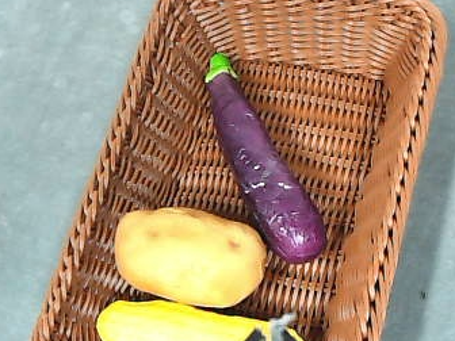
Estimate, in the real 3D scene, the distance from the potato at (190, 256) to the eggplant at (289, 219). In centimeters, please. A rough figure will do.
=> About 6 cm.
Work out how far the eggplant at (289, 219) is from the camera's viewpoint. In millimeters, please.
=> About 364 mm.
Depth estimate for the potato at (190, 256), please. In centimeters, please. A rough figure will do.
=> About 35 cm.
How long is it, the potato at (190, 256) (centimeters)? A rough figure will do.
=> About 9 cm.
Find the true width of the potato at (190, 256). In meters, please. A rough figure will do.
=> About 0.05 m.
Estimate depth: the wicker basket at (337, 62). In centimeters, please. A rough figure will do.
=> About 43 cm.
